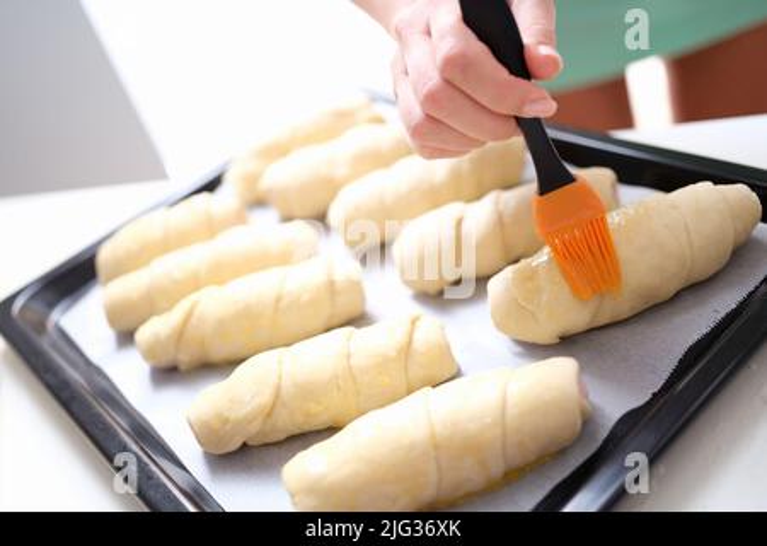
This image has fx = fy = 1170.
(1) how far away is the unbaked croissant dough near (x=444, y=441) from the camera in this shot
Solution: Around 0.470 m
(2) How far does the camera sit from the orange silicone brush head near (x=578, y=238)?
Solution: Around 0.503 m
(3) Checking: how far is the point at (x=530, y=280) from my camera right now?
Solution: Around 0.522 m
(4) Looking at this photo, would you say the point at (x=718, y=463) is nearer to the camera than the point at (x=316, y=325)? (Y/N)
Solution: Y
(5) I'm wondering how far the unbaked croissant dough near (x=444, y=441) is from the orange silicone brush head near (x=578, y=238).
Solution: Around 0.107 m
(6) The point at (x=225, y=294) is how far from the camera?
Solution: Around 0.589 m
